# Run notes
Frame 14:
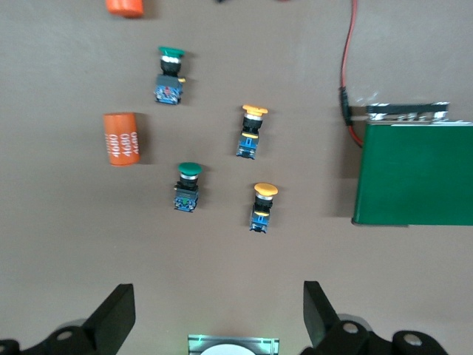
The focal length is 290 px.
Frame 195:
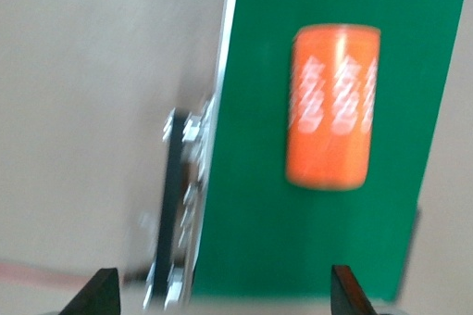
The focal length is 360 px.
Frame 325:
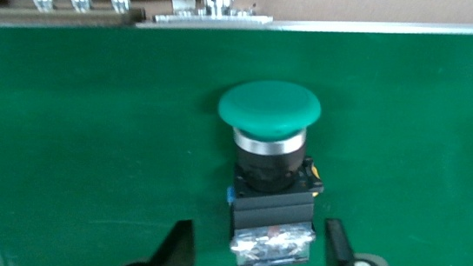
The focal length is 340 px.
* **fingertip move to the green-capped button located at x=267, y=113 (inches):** 0.2 right, 2.5 up, 1.3 back
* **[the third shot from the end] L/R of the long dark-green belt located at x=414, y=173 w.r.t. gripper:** right
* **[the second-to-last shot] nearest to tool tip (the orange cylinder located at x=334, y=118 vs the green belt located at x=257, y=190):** green belt
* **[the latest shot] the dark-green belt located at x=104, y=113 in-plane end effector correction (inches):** 2.5 left, 2.4 up
